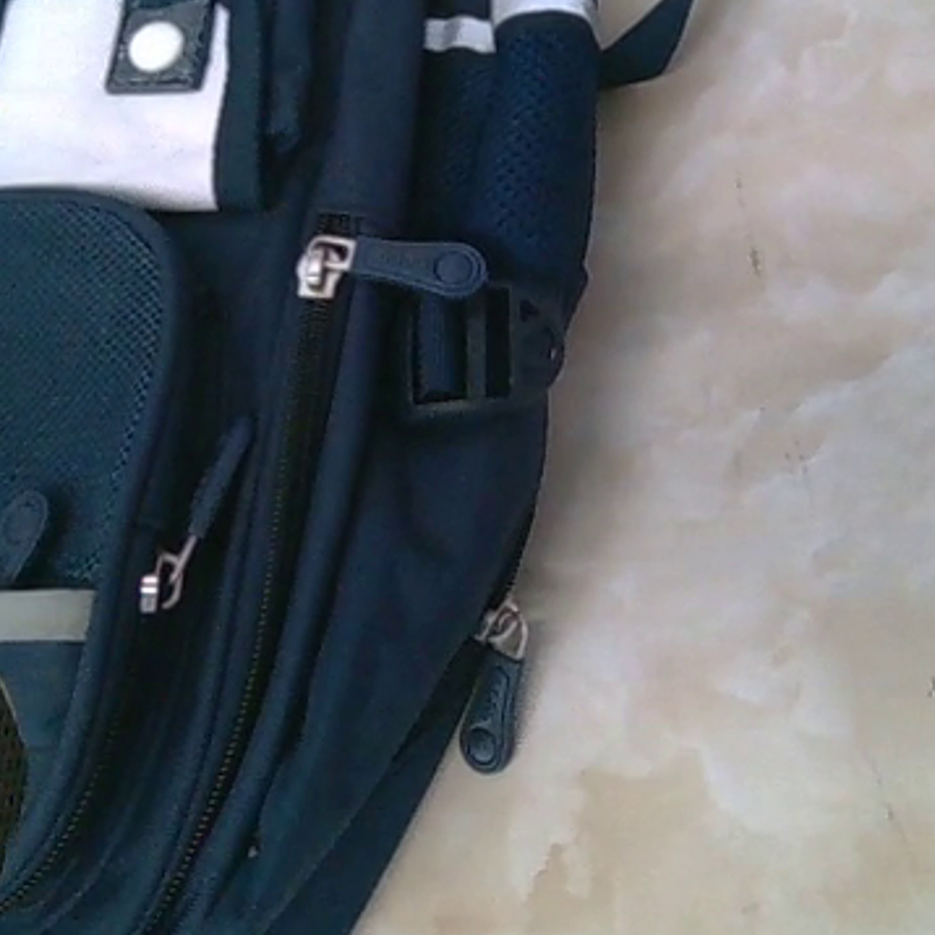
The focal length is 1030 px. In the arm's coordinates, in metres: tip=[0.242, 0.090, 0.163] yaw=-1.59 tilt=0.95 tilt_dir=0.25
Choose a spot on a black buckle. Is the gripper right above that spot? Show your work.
Black buckle: pixel (484, 353)
Going straight down, the gripper lands at: (764, 784)
Gap right in the picture ≈ -0.046 m
Gap up in the picture ≈ 0.089 m
Picture right, in the arm's axes = (cos(yaw), sin(yaw)) = (cos(-1.59), sin(-1.59)) = (-0.019, -1.000)
Picture up, in the arm's axes = (-sin(yaw), cos(yaw)) = (1.000, -0.019)
Move = gap right × picture right + gap up × picture up = -0.046 × (-0.019, -1.000) + 0.089 × (1.000, -0.019) = (0.090, 0.044) m
Goal = tip + move = (0.242, 0.090) + (0.090, 0.044) = (0.332, 0.134) m
Distance to move = √(0.090² + 0.044²) = 0.100 m
Lined up (within 0.02 m)? 0.100 ≥ 0.02, so no
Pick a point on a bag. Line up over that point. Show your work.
Bag: pixel (147, 66)
Going straight down, the gripper lands at: (764, 784)
Gap right in the picture ≈ -0.120 m
Gap up in the picture ≈ 0.164 m
Picture right, in the arm's axes = (cos(yaw), sin(yaw)) = (cos(-1.59), sin(-1.59)) = (-0.019, -1.000)
Picture up, in the arm's axes = (-sin(yaw), cos(yaw)) = (1.000, -0.019)
Move = gap right × picture right + gap up × picture up = -0.120 × (-0.019, -1.000) + 0.164 × (1.000, -0.019) = (0.166, 0.117) m
Goal = tip + move = (0.242, 0.090) + (0.166, 0.117) = (0.408, 0.207) m
Distance to move = √(0.166² + 0.117²) = 0.203 m
Already lined up (within 0.02 m)? 0.203 ≥ 0.02, so no
